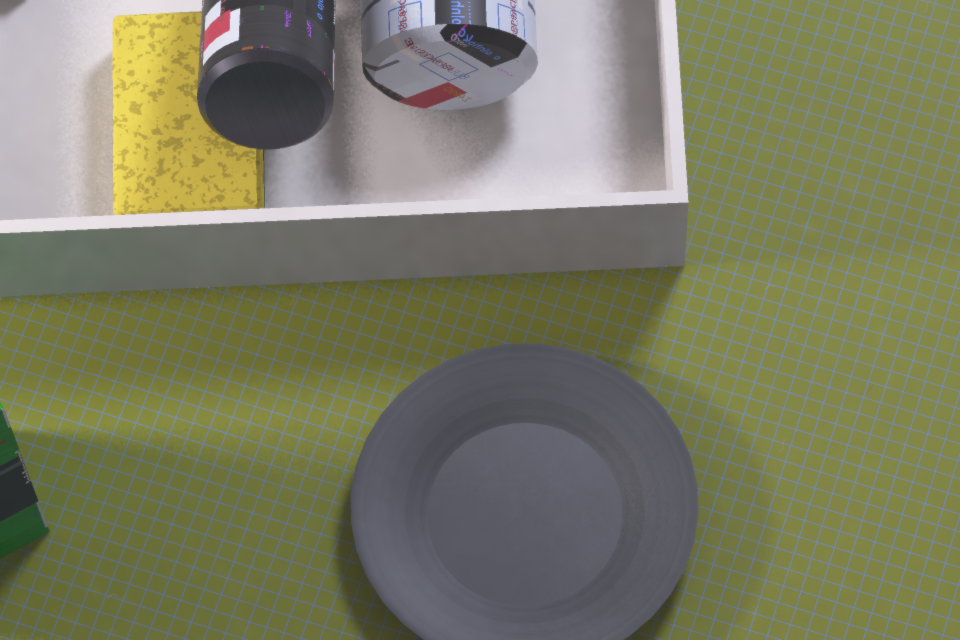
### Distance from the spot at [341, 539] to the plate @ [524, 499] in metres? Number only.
0.1

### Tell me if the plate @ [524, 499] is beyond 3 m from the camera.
No

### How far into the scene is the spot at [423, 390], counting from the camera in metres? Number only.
1.9

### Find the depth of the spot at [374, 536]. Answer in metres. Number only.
1.9

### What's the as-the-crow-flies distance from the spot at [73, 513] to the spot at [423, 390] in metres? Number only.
0.2

